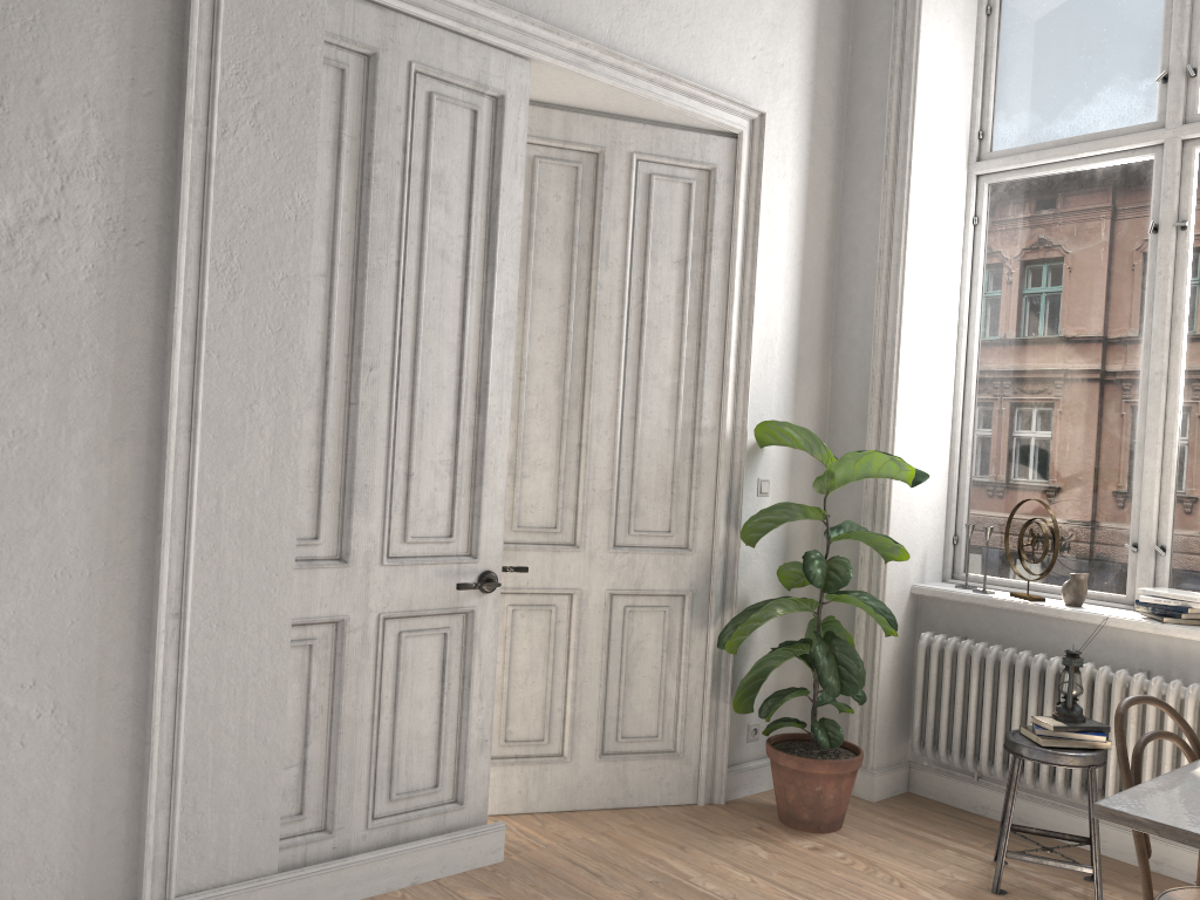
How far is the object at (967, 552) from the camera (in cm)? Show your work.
Opposite edges: (967, 523), (964, 588)
True size ≈ 29.3 cm
Size in pixels = √((967 − 964)² + (588 − 523)²) = 65 px
Focal length ≈ 1040 px
Depth = focal length × true size ÷ size in pixels = 1040 × 29.3 ÷ 65 = 468.8 cm
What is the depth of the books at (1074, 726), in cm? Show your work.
Opposite edges: (1030, 722), (1109, 728)
True size ≈ 28.6 cm
Size in pixels = √((1109 − 1030)² + (728 − 722)²) = 79 px
Depth = focal length × true size ÷ size in pixels = 1040 × 28.6 ÷ 79 = 376.5 cm
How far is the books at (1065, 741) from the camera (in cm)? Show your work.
Opposite edges: (1020, 731), (1109, 749)
True size ≈ 32.8 cm
Size in pixels = √((1109 − 1020)² + (749 − 731)²) = 91 px
Depth = focal length × true size ÷ size in pixels = 1040 × 32.8 ÷ 91 = 374.9 cm
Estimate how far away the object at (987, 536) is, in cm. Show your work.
Opposite edges: (991, 526), (979, 593)
True size ≈ 30.0 cm
Size in pixels = √((991 − 979)² + (593 − 526)²) = 68 px
Depth = focal length × true size ÷ size in pixels = 1040 × 30.0 ÷ 68 = 458.8 cm
